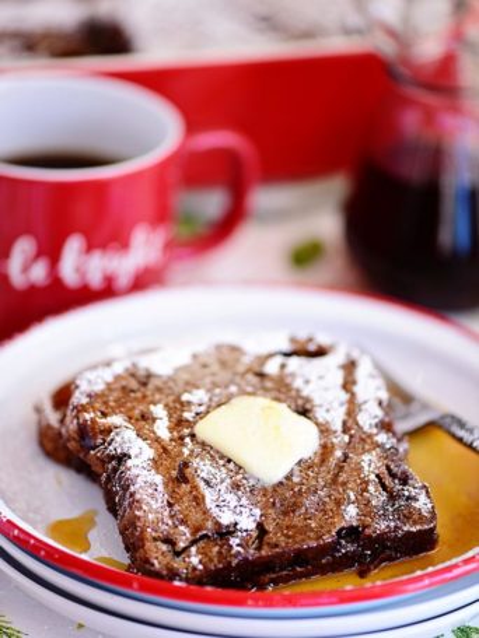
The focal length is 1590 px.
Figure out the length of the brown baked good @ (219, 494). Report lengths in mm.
127 mm
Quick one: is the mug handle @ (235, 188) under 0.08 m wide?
Yep
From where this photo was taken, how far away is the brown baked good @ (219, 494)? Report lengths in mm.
500 mm
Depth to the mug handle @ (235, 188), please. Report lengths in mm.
702 mm
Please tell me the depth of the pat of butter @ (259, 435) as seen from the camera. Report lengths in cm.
51.7 cm
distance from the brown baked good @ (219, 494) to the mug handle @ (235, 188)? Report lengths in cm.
23.2 cm
